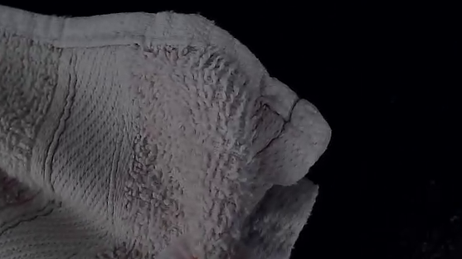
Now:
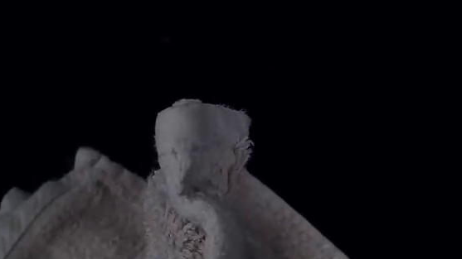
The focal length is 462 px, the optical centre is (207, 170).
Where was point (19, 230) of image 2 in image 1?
out of view
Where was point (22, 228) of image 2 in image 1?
out of view
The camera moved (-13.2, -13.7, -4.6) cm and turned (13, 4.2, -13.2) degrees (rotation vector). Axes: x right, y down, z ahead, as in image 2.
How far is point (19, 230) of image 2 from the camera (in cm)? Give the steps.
In image 1: out of view, so can't triangulate
Depth ≈ 19.6 cm
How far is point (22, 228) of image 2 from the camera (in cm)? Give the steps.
In image 1: out of view, so can't triangulate
Depth ≈ 19.7 cm
